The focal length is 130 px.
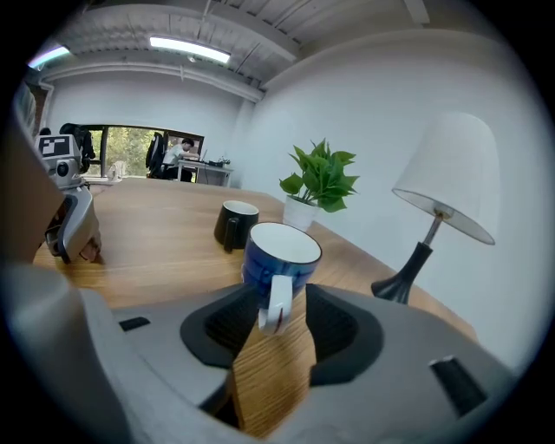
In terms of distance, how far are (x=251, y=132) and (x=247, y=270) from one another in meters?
2.856

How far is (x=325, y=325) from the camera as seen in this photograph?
7.5 cm

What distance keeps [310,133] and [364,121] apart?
560 millimetres

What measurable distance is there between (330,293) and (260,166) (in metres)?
2.075

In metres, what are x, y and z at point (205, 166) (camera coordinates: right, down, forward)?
(-1.219, -0.890, 1.950)

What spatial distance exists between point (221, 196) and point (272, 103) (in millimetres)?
2219

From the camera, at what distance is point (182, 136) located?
83.82 inches

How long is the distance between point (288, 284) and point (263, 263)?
1.00 inches

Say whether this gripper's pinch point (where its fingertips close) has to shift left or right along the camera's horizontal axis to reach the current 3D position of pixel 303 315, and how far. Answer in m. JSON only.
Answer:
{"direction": "right", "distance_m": 0.040}

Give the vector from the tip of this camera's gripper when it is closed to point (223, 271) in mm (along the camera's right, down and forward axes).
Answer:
(-74, 24, 70)

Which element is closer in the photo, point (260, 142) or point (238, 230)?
point (238, 230)

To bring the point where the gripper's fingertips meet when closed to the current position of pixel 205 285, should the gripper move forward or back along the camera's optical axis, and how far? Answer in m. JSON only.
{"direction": "forward", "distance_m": 0.037}

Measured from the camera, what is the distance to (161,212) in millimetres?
261

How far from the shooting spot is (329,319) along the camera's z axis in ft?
0.238

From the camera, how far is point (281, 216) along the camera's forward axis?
1.687 ft

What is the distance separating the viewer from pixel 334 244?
408 mm

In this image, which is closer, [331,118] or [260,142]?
[331,118]

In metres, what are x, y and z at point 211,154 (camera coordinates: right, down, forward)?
(-1.535, -1.484, 2.615)

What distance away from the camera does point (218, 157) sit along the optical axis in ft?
8.906

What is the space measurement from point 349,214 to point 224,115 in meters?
3.176

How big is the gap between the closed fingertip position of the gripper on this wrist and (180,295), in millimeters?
111

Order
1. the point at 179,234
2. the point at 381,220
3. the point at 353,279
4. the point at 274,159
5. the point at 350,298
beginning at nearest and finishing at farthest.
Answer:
the point at 350,298
the point at 179,234
the point at 353,279
the point at 381,220
the point at 274,159

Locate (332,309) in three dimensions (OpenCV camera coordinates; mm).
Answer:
(35, 57, 71)

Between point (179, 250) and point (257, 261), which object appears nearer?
point (257, 261)

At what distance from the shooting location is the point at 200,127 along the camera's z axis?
7.293ft

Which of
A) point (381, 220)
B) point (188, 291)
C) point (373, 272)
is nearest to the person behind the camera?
point (188, 291)
